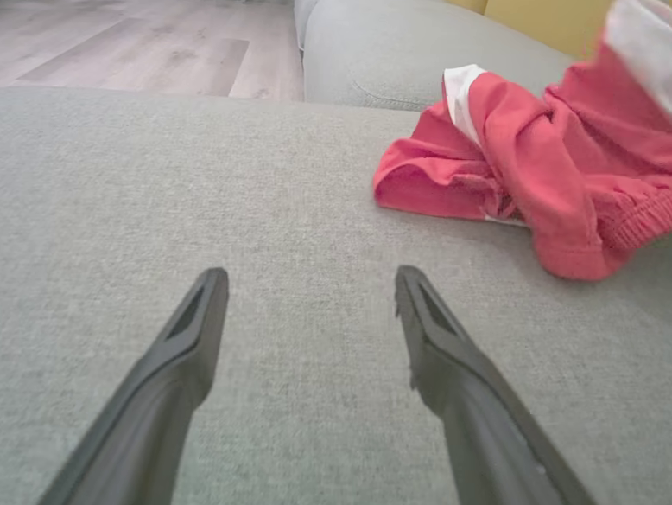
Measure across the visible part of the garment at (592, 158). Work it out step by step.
Physical size: about 14.3 cm
Opposite edges: (548, 270), (655, 0)
Apparent size = sqrt((655 - 548)^2 + (270 - 0)^2) = 290 px
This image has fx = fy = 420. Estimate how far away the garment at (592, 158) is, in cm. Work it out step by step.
Distance from the camera = focal length * physical size / apparent size = 420 * 14.3 / 290 = 20.7 cm
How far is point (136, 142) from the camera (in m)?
0.294
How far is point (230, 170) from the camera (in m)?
0.269
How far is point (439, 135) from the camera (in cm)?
26.3
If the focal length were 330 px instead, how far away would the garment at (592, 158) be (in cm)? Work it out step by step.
Distance from the camera = focal length * physical size / apparent size = 330 * 14.3 / 290 = 16.3 cm
